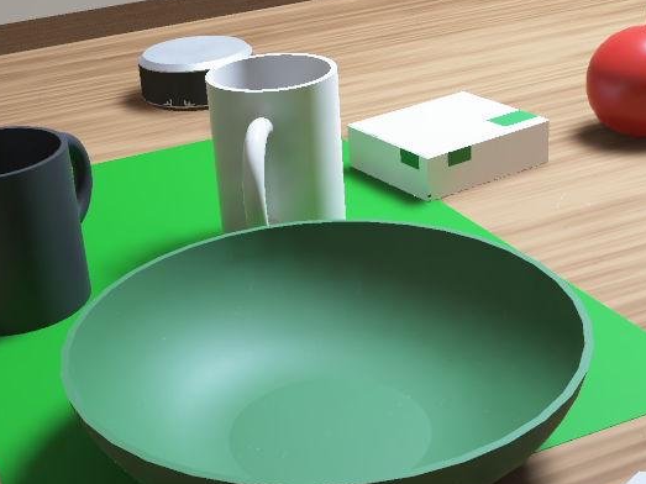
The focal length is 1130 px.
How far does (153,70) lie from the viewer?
807 millimetres

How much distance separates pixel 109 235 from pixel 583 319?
30.3cm

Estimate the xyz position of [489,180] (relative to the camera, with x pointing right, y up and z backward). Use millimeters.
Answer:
(96, 35, -657)

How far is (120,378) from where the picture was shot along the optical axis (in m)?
0.435

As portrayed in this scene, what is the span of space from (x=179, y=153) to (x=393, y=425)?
13.64 inches

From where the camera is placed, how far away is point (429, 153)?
2.064 ft

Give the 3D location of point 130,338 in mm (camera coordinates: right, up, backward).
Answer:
(-77, -39, -452)

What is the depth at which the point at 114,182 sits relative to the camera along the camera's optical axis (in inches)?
27.38

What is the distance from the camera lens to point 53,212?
51.7 cm

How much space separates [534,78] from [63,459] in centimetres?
51.4

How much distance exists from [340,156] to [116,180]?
0.185 meters

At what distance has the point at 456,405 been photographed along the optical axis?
443mm

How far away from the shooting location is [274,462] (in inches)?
16.44

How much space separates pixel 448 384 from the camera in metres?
0.455
